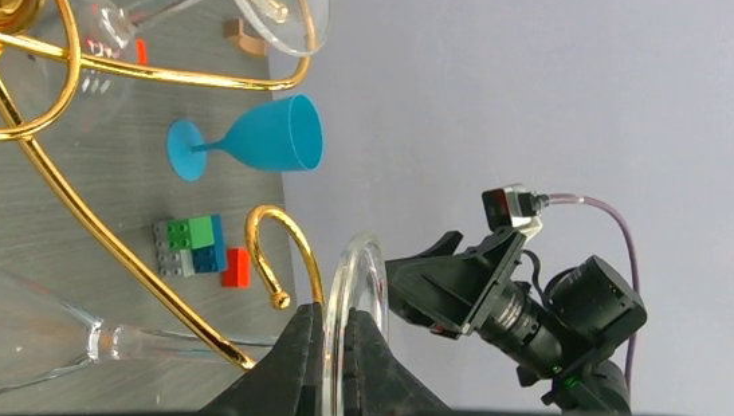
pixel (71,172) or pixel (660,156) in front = Pixel (71,172)
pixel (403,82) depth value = 89.8 cm
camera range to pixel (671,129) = 78.5 cm
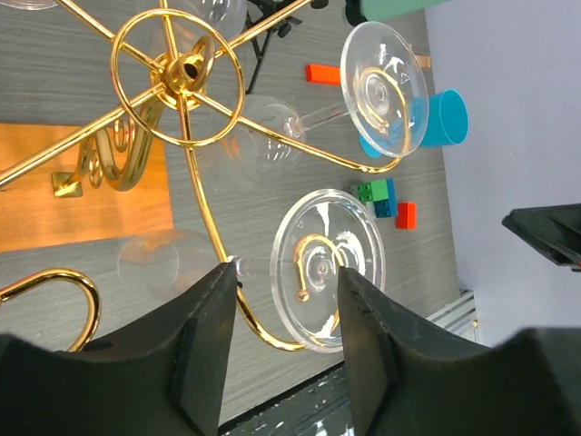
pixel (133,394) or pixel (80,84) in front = Pixel (133,394)
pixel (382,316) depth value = 8.8 cm
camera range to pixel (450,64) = 87.5 cm
